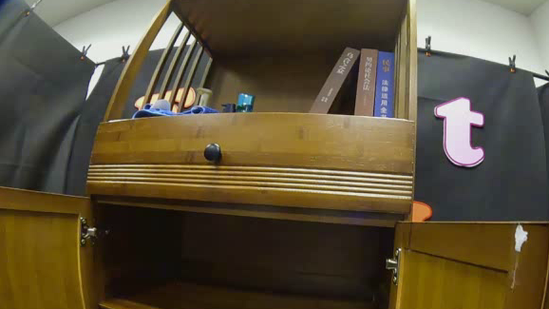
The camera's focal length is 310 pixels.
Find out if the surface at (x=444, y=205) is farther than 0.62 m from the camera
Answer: yep
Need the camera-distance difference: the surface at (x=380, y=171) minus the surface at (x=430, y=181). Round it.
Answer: -0.68 m
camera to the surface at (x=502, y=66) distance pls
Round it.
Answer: 1.06 m
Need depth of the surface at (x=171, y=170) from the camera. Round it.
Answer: 0.31 m
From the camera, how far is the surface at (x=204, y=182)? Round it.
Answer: 0.29 m
